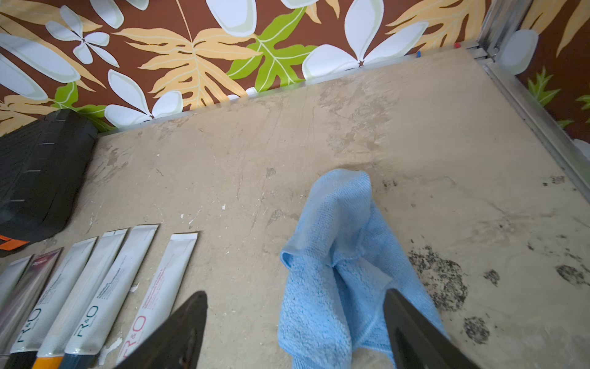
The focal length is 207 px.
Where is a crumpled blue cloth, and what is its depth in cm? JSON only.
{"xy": [338, 255], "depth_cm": 19.3}
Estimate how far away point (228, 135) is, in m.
0.391
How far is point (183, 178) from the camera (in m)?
0.364
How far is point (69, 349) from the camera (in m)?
0.234
